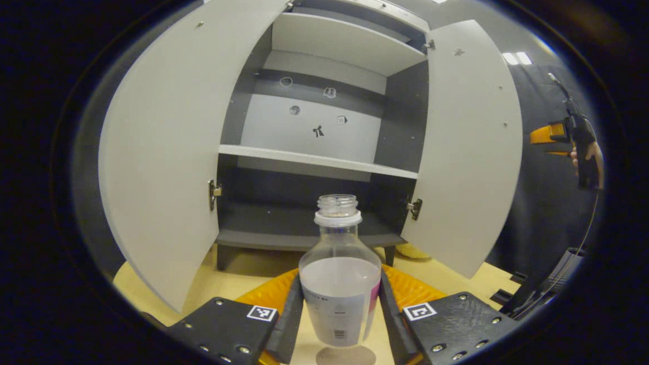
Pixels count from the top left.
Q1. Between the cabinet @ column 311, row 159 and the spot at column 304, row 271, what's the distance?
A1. I'd say 26.0 centimeters.

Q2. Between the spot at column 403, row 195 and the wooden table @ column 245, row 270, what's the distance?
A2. I'd say 50.4 centimeters.

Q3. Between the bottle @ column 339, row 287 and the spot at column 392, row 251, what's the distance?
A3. I'd say 44.4 centimeters.

